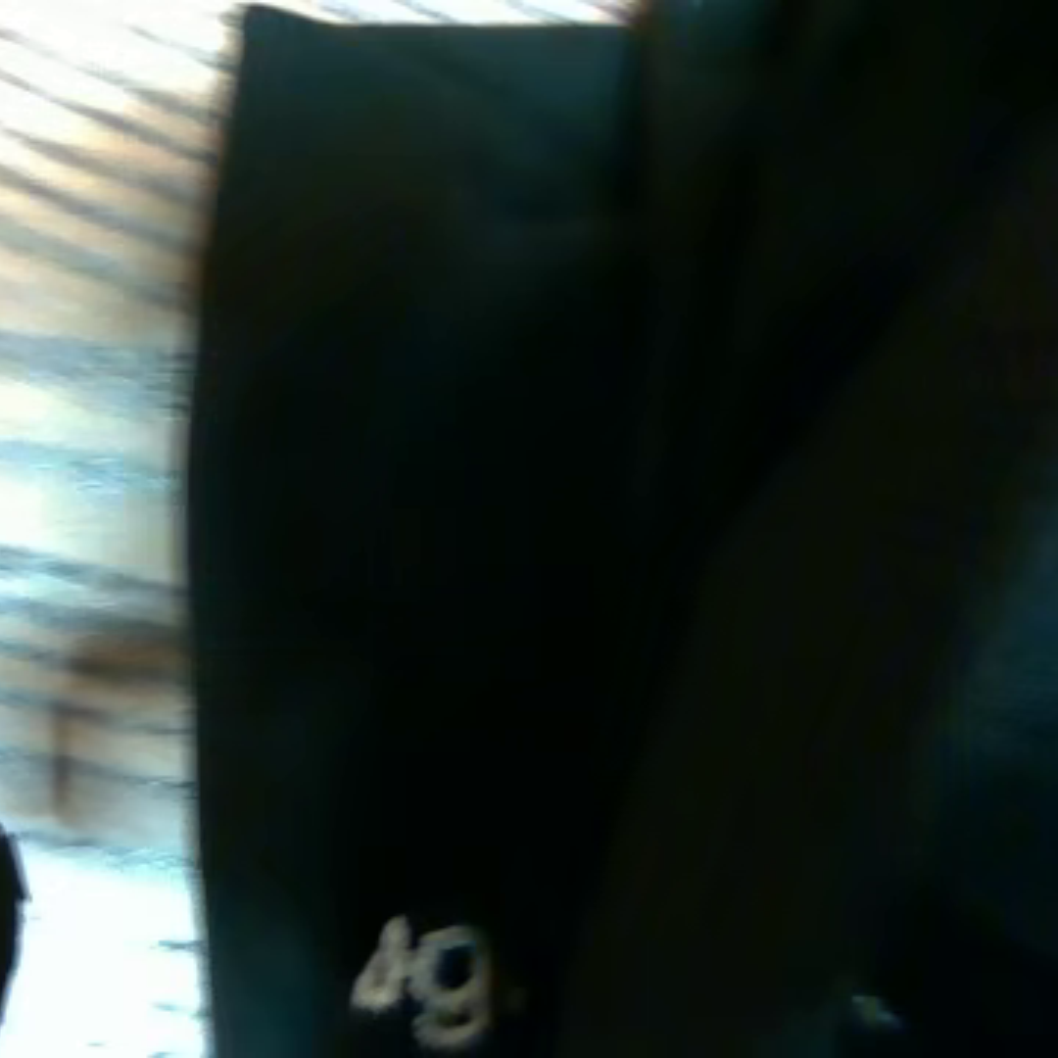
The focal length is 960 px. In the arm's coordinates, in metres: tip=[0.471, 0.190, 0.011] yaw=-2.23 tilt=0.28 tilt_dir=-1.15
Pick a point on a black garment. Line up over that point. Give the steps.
Black garment: at (768, 371)
Spot straight below the gripper: (383, 826)
Gap right in the image ≈ 0.040 m
Gap up in the image ≈ 0.049 m
Image right, in the arm's axes = (cos(yaw), sin(yaw)) = (cos(-2.23), sin(-2.23)) = (-0.612, -0.790)
Image up, in the arm's axes = (-sin(yaw), cos(yaw)) = (0.790, -0.612)
Move = gap right × image right + gap up × image up = 0.040 × (-0.612, -0.790) + 0.049 × (0.790, -0.612) = (0.014, -0.062) m
Target = tip + move = (0.471, 0.190) + (0.014, -0.062) = (0.485, 0.128) m
Length of the move = √(0.014² + (-0.062)²) = 0.064 m
Lined up before moving (within 0.02 m)? 0.064 ≥ 0.02, so no
